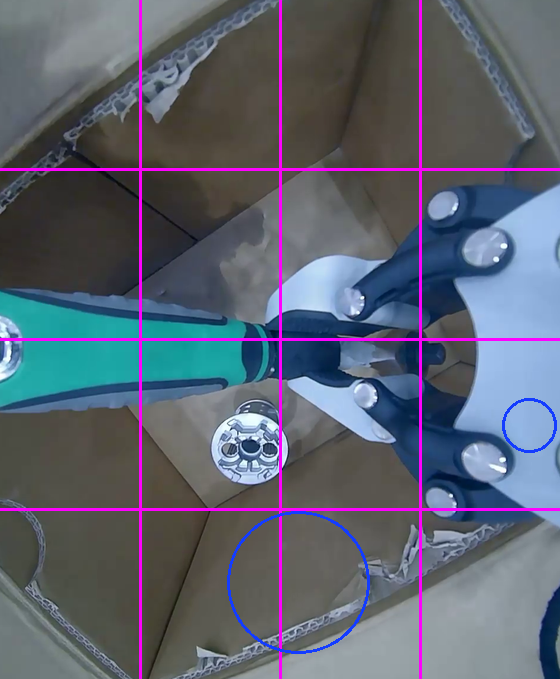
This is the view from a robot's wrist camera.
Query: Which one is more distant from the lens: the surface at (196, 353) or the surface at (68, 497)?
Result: Probably the surface at (68, 497).
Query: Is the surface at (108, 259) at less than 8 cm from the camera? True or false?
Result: False.
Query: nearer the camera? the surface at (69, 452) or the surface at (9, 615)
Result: That would be the surface at (9, 615).
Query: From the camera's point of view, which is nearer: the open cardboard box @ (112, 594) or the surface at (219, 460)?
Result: Should be the open cardboard box @ (112, 594).
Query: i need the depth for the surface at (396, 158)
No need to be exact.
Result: Around 18 cm.
